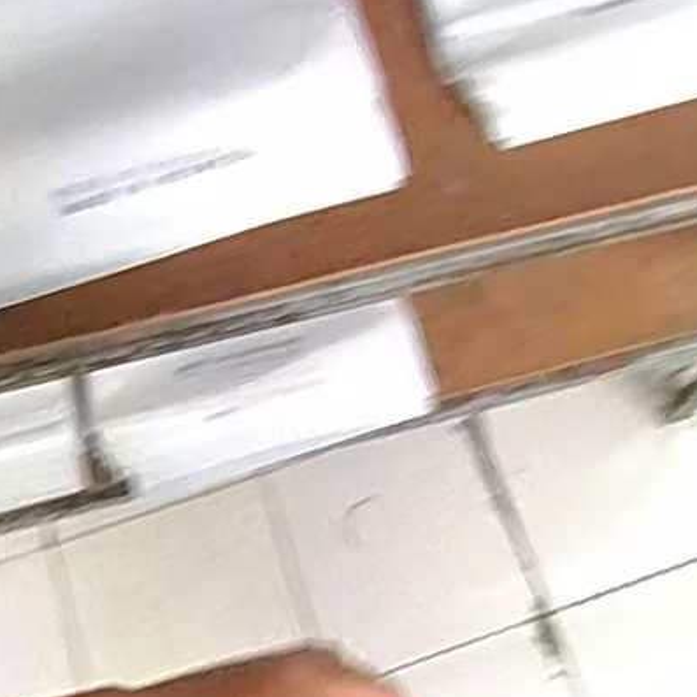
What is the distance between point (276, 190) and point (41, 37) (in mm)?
197

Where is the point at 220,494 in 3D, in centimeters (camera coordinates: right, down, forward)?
(-17.9, 20.3, 144.5)

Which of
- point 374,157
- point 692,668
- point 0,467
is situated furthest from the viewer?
point 692,668

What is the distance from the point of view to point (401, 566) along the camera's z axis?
4.657ft

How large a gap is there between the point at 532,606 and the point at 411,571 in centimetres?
16.7

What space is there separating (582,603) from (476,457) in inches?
9.15

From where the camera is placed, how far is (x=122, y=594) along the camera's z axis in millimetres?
1430

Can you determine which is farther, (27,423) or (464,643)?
(464,643)

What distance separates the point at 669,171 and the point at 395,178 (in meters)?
0.183

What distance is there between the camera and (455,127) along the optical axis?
670 mm

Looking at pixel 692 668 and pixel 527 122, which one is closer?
pixel 527 122

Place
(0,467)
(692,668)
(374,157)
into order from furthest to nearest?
(692,668) → (0,467) → (374,157)

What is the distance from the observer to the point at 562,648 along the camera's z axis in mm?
1354

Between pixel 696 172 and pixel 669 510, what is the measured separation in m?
0.840

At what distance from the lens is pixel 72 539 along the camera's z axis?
1419mm

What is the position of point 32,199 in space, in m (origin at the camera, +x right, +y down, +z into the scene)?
(-0.201, -0.095, 0.647)

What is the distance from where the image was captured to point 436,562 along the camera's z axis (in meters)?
1.413

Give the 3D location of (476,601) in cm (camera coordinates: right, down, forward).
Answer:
(17.1, 33.6, 138.6)

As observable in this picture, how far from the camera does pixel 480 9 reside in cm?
68.5

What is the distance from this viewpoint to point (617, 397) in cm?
144.4

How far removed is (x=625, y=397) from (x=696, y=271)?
1.402 feet

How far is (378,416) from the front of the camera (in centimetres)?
100.7

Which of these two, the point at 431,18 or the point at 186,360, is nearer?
the point at 431,18
